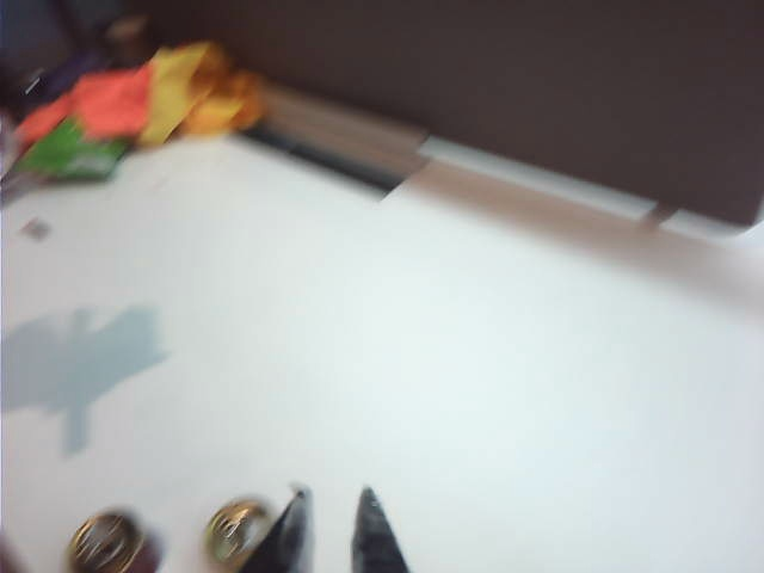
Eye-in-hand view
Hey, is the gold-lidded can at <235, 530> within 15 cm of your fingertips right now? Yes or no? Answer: No
